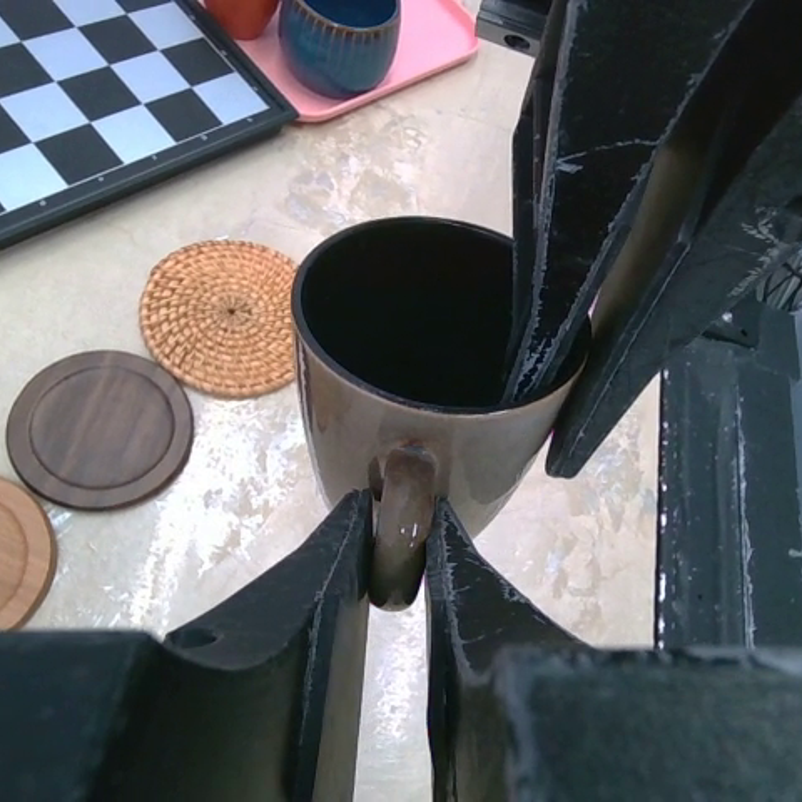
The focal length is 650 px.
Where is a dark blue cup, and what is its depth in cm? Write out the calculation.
Pixel: (341, 42)
Edges: (283, 49), (395, 49)
Span in pixels = 395 - 283 = 112 px
Real span ~ 7.9 cm
Distance = focal length * real span / span in pixels = 650 * 7.9 / 112 = 45.8 cm
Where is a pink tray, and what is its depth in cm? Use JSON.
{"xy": [436, 37], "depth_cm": 54.7}
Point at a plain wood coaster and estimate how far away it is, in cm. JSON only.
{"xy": [99, 433], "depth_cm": 33.9}
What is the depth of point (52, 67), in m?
0.40
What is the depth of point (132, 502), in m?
0.33
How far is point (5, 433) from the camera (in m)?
0.33
